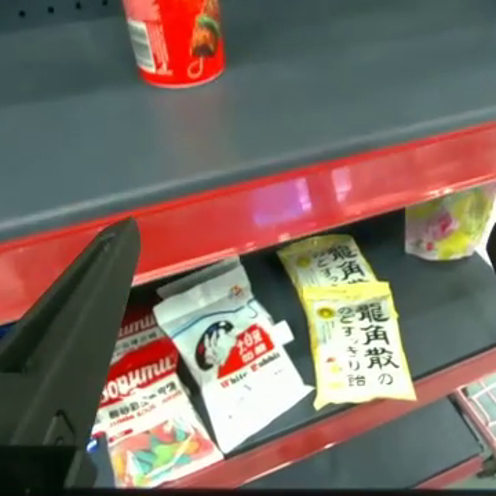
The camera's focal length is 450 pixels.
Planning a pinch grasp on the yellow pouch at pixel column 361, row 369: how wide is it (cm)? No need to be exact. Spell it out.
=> twelve centimetres
